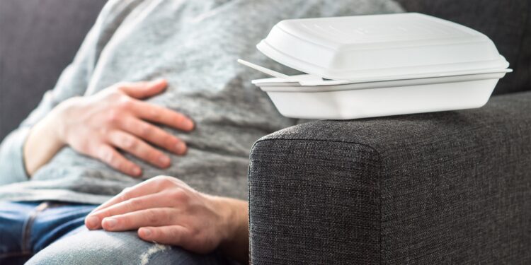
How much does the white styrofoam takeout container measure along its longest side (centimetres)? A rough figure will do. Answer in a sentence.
My estimate is 24 cm.

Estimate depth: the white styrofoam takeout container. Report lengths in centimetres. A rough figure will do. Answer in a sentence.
The white styrofoam takeout container sits about 92 cm away.

